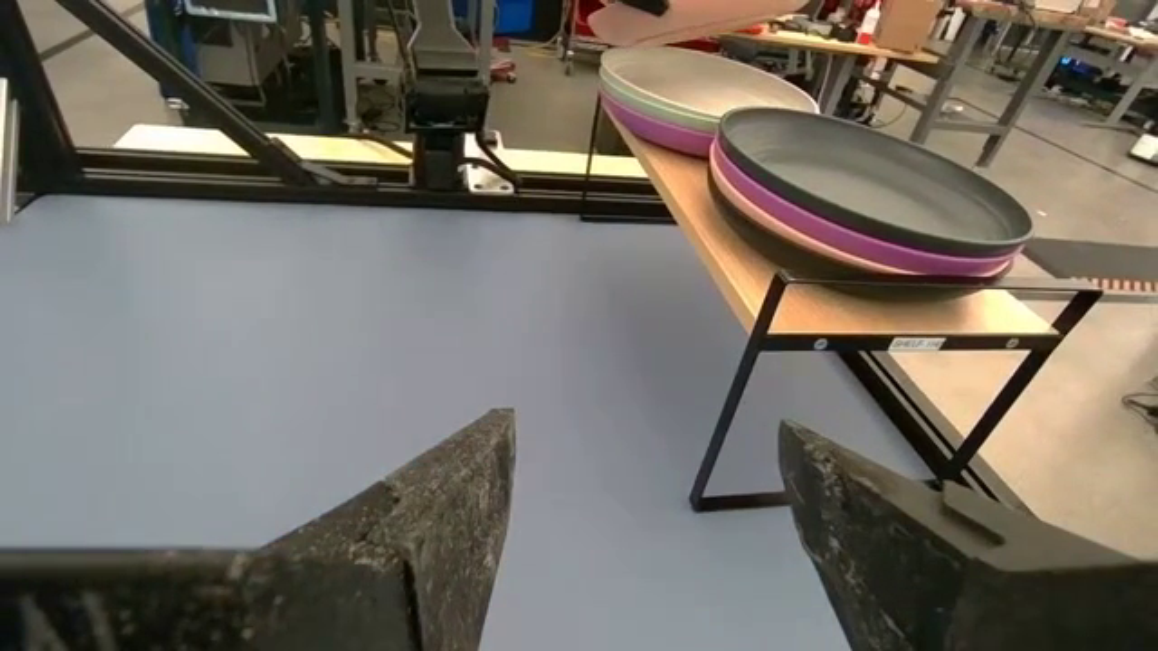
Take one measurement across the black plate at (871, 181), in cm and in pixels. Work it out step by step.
True size ≈ 18.7 cm
Edges: (721, 128), (1029, 239)
Apparent size = sqrt((1029 - 721)^2 + (239 - 128)^2) = 327 px
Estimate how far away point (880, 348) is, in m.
0.32
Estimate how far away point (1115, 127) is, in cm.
513.5
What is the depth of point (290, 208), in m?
0.59
